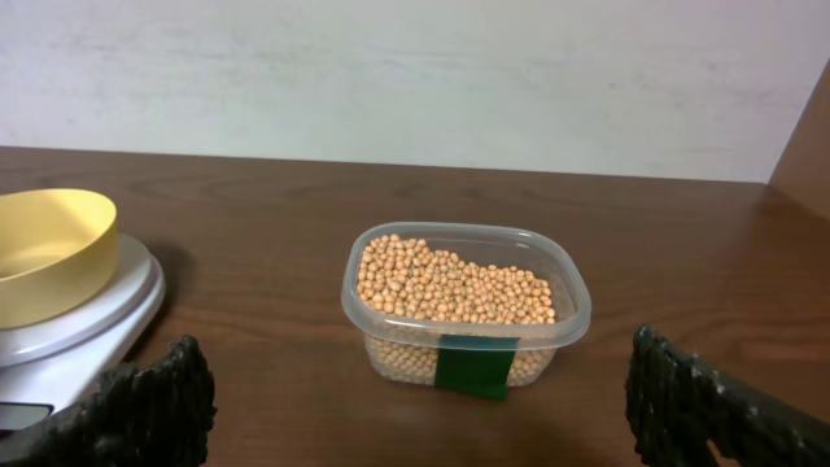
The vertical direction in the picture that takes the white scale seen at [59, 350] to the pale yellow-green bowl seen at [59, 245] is up.
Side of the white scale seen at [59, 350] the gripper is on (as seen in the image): right
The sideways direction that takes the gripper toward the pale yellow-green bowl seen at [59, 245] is left.
